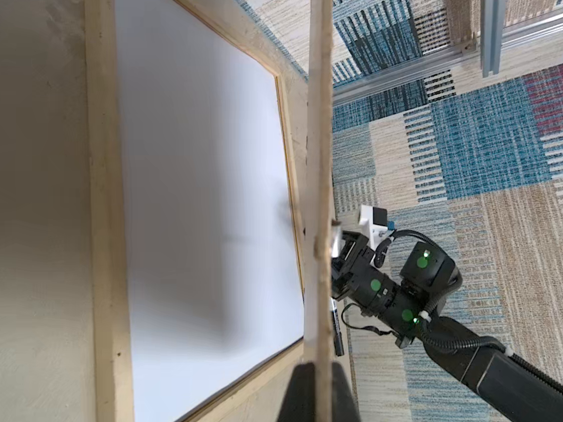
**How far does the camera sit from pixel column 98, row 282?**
~281 mm

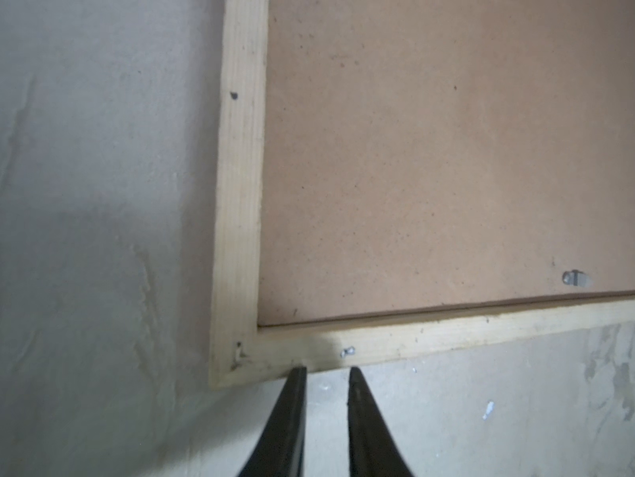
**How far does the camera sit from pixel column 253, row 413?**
~110 mm

